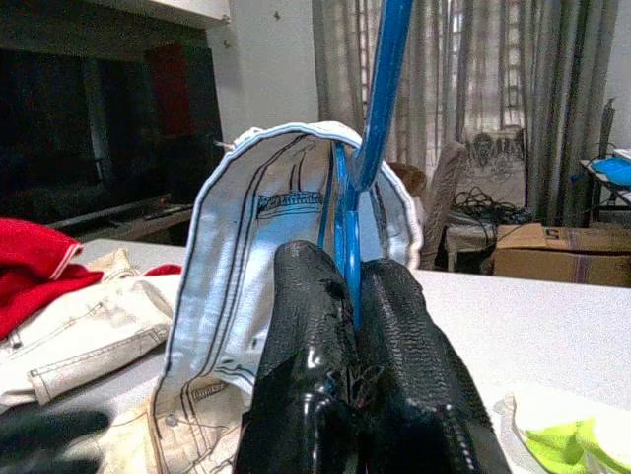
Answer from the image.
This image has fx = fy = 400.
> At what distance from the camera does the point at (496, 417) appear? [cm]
roughly 38.4 cm
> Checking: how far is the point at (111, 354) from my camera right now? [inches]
roughly 19.0 in
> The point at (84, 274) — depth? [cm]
roughly 62.4 cm
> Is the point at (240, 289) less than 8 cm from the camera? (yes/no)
no
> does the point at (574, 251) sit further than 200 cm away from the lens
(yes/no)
no
